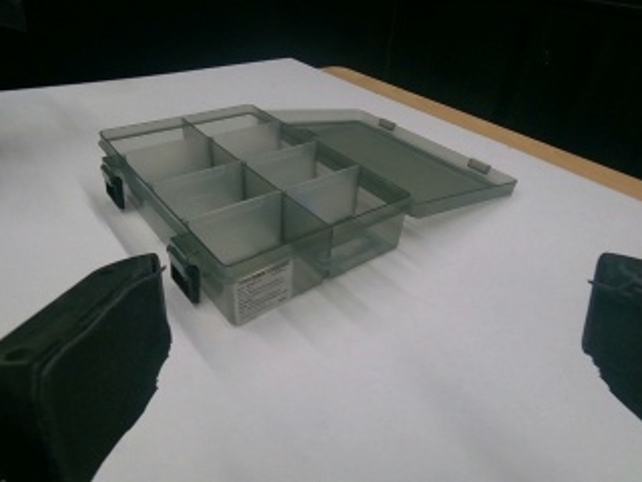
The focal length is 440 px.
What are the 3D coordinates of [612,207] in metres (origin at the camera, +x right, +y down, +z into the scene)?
(0.249, -0.028, 0.362)

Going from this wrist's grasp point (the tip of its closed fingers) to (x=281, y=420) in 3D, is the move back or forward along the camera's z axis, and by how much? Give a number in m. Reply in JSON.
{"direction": "forward", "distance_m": 0.078}

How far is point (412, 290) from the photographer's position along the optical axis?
264 millimetres

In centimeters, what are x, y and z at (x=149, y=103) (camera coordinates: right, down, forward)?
(-19.3, -15.5, 49.6)

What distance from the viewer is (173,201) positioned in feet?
0.916

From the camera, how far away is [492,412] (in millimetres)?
198

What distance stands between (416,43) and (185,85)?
1057 mm

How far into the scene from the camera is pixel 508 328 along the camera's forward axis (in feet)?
0.794

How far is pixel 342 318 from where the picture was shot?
0.794 ft

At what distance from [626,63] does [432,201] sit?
133.5 cm

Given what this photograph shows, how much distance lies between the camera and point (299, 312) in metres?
0.244

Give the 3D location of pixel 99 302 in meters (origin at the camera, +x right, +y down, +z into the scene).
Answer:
(-0.035, 0.010, 0.069)

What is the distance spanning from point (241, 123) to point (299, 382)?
0.842 ft

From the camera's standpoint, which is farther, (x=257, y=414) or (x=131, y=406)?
(x=257, y=414)

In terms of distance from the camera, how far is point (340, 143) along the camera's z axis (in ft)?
1.378

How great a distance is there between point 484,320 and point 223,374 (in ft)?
0.478

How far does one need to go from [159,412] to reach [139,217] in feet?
0.529

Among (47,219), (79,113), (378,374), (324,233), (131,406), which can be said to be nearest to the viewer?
(131,406)

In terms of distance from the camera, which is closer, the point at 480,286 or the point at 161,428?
the point at 161,428

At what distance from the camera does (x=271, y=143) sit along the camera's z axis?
364 millimetres

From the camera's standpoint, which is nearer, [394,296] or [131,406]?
[131,406]

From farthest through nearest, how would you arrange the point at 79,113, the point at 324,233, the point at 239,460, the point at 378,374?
the point at 79,113 → the point at 324,233 → the point at 378,374 → the point at 239,460

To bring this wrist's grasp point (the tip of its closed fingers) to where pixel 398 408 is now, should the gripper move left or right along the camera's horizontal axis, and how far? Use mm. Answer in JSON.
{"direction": "right", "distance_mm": 23}

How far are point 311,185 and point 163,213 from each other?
0.300 ft

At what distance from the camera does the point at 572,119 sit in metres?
1.355

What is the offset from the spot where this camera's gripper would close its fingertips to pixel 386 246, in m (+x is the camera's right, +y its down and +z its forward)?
(0.031, -0.003, 0.174)

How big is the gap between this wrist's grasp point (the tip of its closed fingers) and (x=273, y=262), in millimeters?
111
